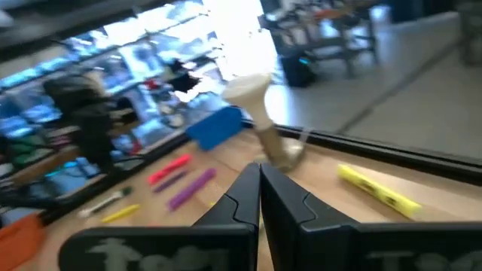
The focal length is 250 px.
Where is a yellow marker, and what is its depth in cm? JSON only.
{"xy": [409, 208], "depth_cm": 25.9}
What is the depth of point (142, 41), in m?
4.009
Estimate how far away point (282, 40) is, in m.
3.897
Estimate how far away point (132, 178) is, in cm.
68.2
